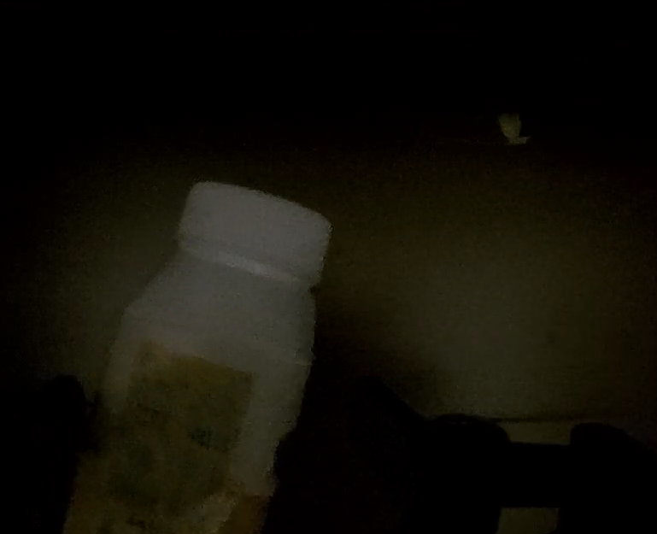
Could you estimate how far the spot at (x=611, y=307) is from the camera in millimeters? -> The camera is 187 mm from the spot at (x=611, y=307).
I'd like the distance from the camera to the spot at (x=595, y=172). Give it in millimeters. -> 185 mm, roughly.
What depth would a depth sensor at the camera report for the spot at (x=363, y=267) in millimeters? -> Roughly 183 mm from the viewpoint.
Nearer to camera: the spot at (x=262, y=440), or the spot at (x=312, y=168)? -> The spot at (x=262, y=440), it seems.
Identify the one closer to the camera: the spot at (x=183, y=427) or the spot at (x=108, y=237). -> The spot at (x=183, y=427) is closer to the camera.
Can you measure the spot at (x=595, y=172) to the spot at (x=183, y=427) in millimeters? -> About 140 mm apart.
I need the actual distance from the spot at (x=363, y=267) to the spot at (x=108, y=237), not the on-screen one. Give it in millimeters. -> 74 mm or so.
